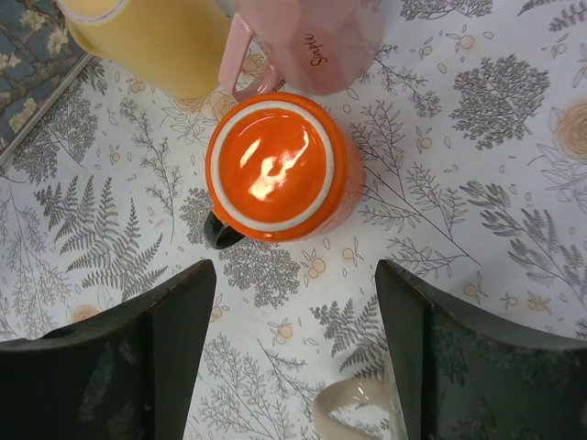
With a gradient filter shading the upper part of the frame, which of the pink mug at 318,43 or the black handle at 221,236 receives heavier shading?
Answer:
The pink mug
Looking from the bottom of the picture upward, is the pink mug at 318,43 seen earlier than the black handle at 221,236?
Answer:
No
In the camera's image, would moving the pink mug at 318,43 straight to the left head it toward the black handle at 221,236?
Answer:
Yes
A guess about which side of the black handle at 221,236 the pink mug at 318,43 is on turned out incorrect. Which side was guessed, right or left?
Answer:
Left
